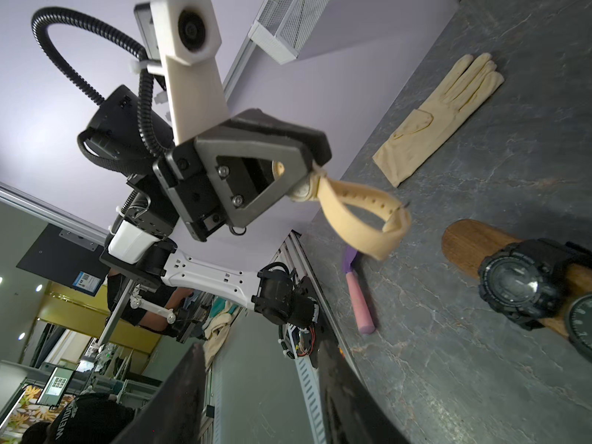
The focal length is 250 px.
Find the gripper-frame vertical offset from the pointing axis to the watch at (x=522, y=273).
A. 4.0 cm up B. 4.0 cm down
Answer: B. 4.0 cm down
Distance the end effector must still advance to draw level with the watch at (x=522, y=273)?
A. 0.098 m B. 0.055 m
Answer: A. 0.098 m
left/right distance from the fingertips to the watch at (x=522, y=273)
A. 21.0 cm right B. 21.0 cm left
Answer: A. 21.0 cm right
